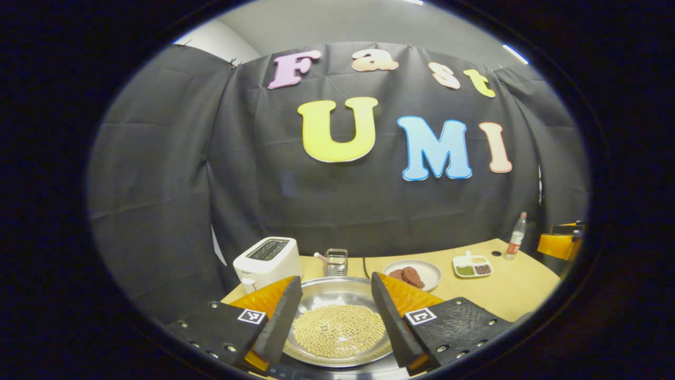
depth at the surface at (x=317, y=169) (mm): 678
the surface at (x=250, y=120) distance to camera (mm): 666
the surface at (x=249, y=178) to the surface at (x=295, y=159) straight line (mm): 239
distance from camera to the surface at (x=249, y=178) (mm): 689
